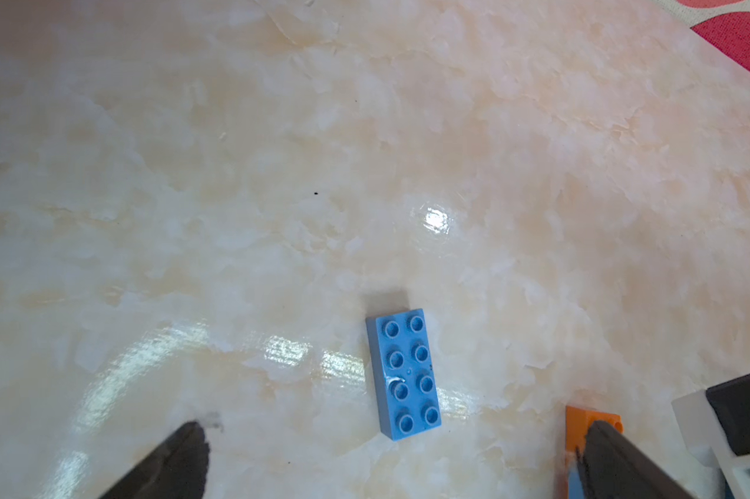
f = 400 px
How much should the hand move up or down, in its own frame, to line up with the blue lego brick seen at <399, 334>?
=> 0.075 meters down
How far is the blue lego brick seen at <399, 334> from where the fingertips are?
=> 0.138 meters
